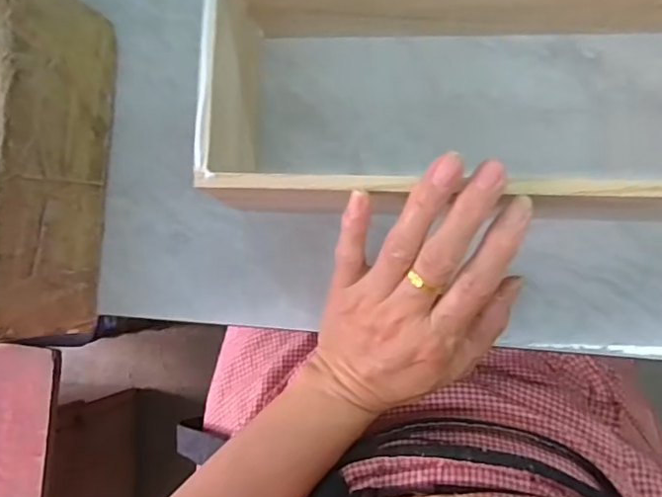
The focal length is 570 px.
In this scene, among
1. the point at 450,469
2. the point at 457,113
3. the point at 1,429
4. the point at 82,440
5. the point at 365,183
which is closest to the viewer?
the point at 365,183

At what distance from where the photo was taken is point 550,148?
36.2cm

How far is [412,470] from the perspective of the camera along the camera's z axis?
338mm

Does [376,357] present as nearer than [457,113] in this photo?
Yes

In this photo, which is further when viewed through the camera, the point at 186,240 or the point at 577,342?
the point at 186,240

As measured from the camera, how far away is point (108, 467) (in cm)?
98.4

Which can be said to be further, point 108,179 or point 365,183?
point 108,179

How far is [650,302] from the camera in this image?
1.147 feet

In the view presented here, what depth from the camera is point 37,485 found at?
0.643m

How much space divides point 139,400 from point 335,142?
888mm

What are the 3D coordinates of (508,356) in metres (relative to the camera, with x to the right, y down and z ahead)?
(0.137, 0.084, 0.433)

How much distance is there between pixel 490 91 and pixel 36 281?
0.301 metres

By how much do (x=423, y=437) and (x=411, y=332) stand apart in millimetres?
90

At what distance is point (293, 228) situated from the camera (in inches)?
15.10

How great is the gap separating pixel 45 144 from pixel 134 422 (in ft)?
2.856

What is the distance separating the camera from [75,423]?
2.883 ft

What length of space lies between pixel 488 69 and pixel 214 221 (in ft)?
0.676

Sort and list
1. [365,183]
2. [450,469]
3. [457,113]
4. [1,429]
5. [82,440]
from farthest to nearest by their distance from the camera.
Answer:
[82,440] → [1,429] → [457,113] → [450,469] → [365,183]

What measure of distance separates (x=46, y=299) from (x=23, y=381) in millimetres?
374

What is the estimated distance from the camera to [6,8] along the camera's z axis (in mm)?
307

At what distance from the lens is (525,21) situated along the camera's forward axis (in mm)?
353

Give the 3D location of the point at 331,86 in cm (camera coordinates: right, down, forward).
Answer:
(0.0, -10.7, 38.9)

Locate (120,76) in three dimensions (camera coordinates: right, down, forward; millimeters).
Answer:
(-146, -118, 402)
